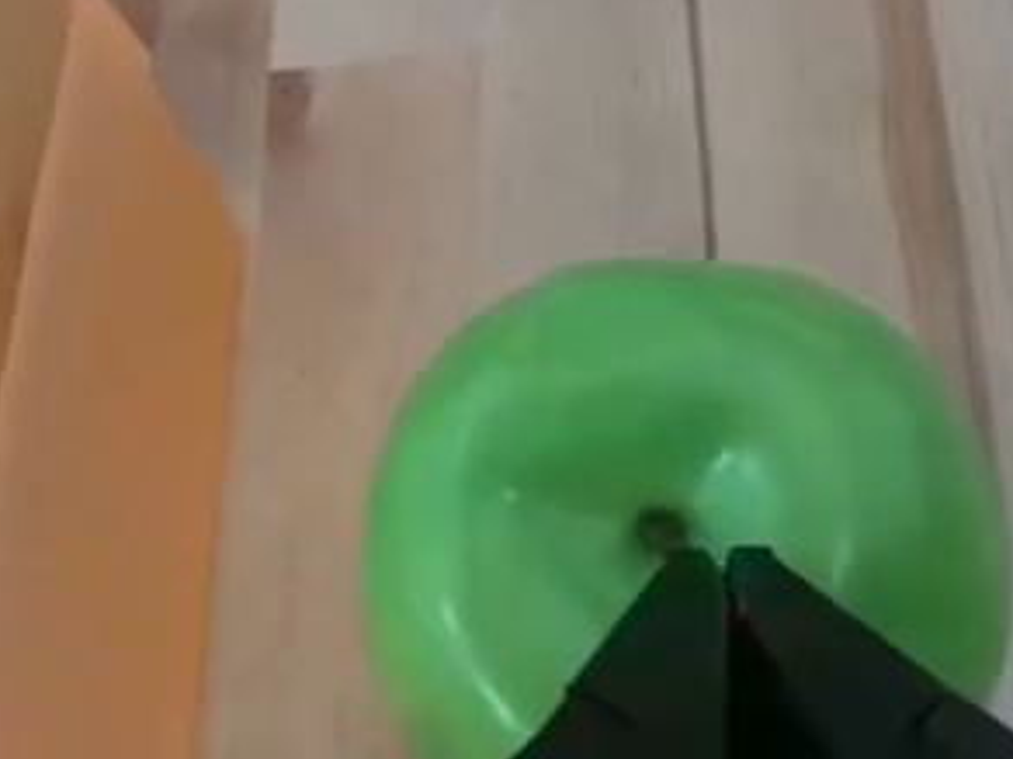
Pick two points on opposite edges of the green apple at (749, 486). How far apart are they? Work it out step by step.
True span ≈ 7.1 cm
Endpoints: (367, 558), (977, 444)
Span in pixels = √((977 − 367)² + (558 − 444)²) = 621 px
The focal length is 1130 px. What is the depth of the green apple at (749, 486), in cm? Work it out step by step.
Distance from the camera = focal length × true span / span in pixels = 1130 × 7.1 / 621 = 12.9 cm
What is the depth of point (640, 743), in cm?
6.7
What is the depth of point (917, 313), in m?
0.195
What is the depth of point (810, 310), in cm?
12.9
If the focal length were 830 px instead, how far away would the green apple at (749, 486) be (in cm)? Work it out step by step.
Distance from the camera = focal length × true span / span in pixels = 830 × 7.1 / 621 = 9.5 cm
